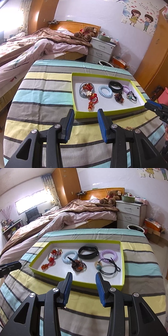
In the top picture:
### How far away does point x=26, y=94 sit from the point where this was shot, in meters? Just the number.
0.184

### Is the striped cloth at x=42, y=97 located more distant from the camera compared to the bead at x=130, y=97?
no

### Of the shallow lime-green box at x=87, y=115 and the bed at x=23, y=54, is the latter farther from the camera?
yes

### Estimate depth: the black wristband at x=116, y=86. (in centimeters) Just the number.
31.7

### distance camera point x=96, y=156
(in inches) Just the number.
4.4

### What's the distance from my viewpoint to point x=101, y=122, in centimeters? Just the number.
8.4

